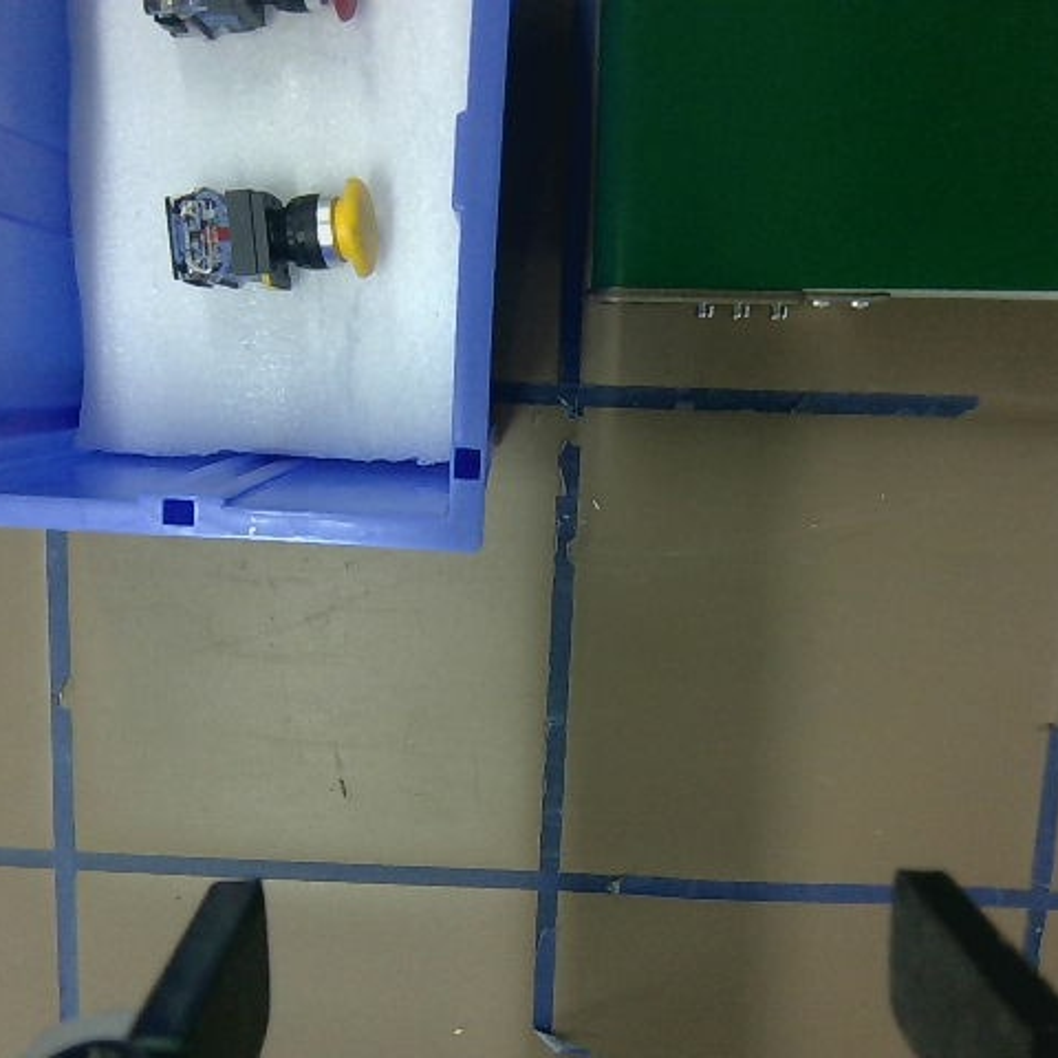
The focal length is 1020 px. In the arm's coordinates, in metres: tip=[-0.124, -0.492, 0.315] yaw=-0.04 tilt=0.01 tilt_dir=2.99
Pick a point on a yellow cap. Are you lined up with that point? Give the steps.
Yellow cap: pixel (355, 219)
Going straight down, the gripper lands at: (532, 578)
Gap right in the picture ~ -0.069 m
Gap up in the picture ~ 0.154 m
Picture right, in the arm's axes = (cos(yaw), sin(yaw)) = (cos(-0.04), sin(-0.04)) = (0.999, -0.040)
Picture up, in the arm's axes = (-sin(yaw), cos(yaw)) = (0.040, 0.999)
Move = gap right * picture right + gap up * picture up = -0.069 * (0.999, -0.040) + 0.154 * (0.040, 0.999) = (-0.063, 0.157) m
New position = tip + move = (-0.124, -0.492) + (-0.063, 0.157) = (-0.187, -0.335) m
Length of the move = sqrt((-0.063)**2 + 0.157**2) = 0.169 m
Lined up (within 0.02 m)? 0.169 >= 0.02, so no
